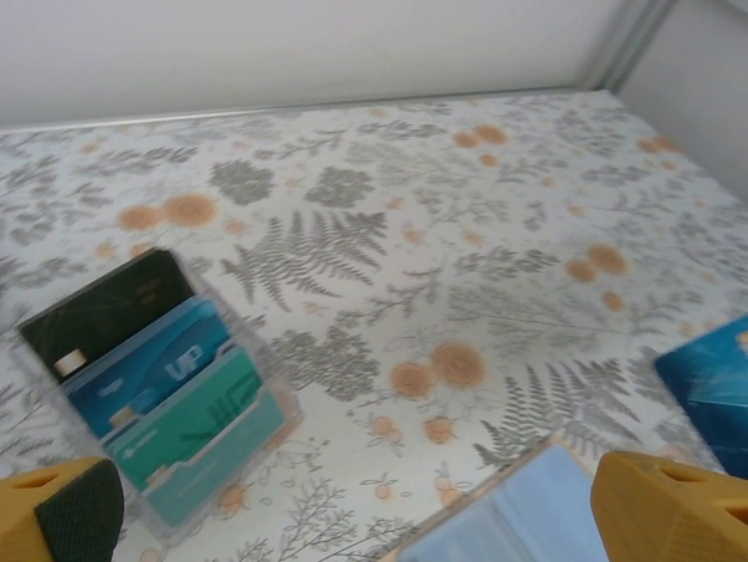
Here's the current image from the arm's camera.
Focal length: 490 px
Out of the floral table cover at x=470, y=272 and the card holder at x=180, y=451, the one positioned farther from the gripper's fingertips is the floral table cover.
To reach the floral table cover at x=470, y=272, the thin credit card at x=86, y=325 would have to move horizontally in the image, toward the right.
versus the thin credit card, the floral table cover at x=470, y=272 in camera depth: farther
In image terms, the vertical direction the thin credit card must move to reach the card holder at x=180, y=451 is down.
